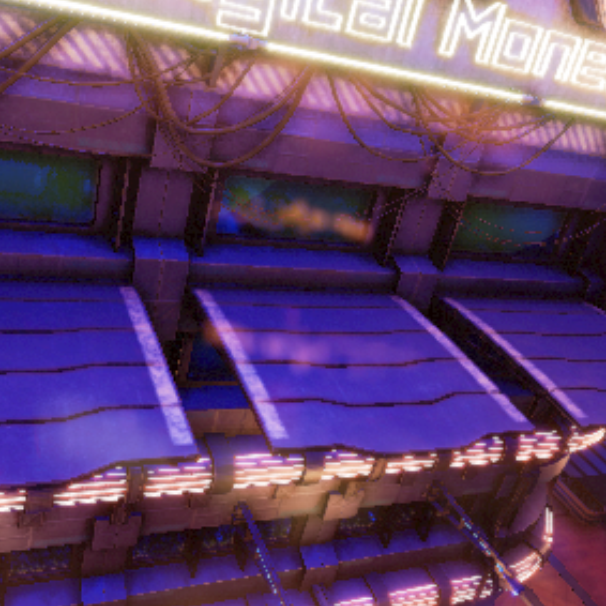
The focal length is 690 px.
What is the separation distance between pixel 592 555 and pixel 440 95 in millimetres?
22977

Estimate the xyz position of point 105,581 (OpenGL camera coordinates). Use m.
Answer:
(-4.10, -5.72, -14.47)

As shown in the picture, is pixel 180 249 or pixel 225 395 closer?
pixel 180 249

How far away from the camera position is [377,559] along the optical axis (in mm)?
17315

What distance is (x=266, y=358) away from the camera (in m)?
9.67

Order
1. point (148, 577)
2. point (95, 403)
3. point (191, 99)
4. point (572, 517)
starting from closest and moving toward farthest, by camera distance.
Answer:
point (95, 403), point (191, 99), point (148, 577), point (572, 517)

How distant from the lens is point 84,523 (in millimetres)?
13116

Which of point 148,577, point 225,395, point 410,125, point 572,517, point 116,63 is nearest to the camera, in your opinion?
point 116,63

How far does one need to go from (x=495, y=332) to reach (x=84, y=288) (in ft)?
23.4

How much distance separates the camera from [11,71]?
821 centimetres

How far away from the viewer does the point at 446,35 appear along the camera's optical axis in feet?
31.9

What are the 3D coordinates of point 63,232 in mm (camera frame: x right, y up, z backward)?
(-3786, 1148, -10735)

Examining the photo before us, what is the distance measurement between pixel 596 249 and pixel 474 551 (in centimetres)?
865

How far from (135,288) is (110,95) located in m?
2.97

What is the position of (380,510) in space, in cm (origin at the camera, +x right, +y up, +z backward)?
(193, -517, -1751)

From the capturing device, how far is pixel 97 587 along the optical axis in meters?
14.3

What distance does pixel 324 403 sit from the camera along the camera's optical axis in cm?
908

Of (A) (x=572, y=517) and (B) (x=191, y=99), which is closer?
(B) (x=191, y=99)

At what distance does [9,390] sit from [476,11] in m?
8.09

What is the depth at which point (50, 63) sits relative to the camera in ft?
28.7

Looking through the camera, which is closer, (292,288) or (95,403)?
(95,403)

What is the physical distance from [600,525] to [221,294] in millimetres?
24671

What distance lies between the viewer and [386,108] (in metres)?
10.9
